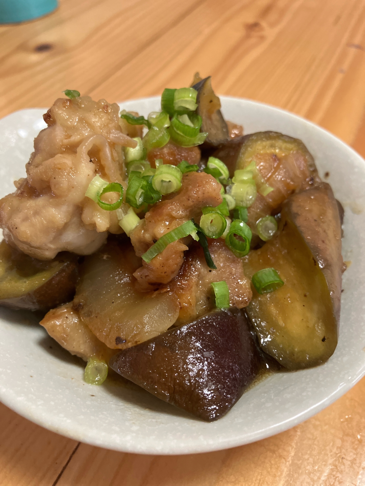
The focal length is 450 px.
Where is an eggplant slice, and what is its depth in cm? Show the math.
Position in the image: (303, 280)
Edge pixels: (290, 369), (312, 188)
Size in pixels = √((312 - 290)² + (369 - 188)²) = 182 px
Actual size ≈ 6.3 cm
Depth = focal length × actual size / size in pixels = 450 × 6.3 / 182 = 15.6 cm
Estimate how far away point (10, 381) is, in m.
0.14
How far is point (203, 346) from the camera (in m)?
0.14
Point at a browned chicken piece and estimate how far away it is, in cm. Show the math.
Position in the image: (168, 220)
Edge pixels: (138, 282), (205, 173)
Size in pixels = √((205 - 138)² + (282 - 173)²) = 128 px
Actual size ≈ 4.2 cm
Depth = focal length × actual size / size in pixels = 450 × 4.2 / 128 = 14.8 cm
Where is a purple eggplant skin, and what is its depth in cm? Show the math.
Position in the image: (196, 363)
Edge pixels: (114, 370), (259, 352)
Size in pixels = √((259 - 114)² + (370 - 352)²) = 146 px
Actual size ≈ 4.5 cm
Depth = focal length × actual size / size in pixels = 450 × 4.5 / 146 = 13.9 cm
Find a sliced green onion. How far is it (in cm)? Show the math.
Position in the image: (168, 240)
Edge pixels: (142, 258), (193, 223)
Size in pixels = √((193 - 142)² + (258 - 223)²) = 62 px
Actual size ≈ 2.0 cm
Depth = focal length × actual size / size in pixels = 450 × 2.0 / 62 = 14.5 cm
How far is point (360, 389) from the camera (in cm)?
17.2
